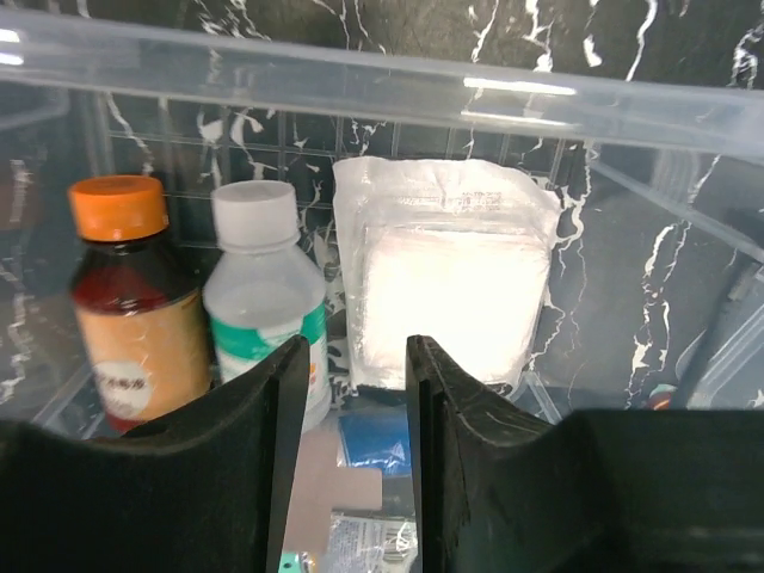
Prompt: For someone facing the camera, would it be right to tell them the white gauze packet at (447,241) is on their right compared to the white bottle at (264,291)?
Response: no

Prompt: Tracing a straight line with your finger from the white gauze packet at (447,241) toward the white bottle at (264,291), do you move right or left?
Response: left

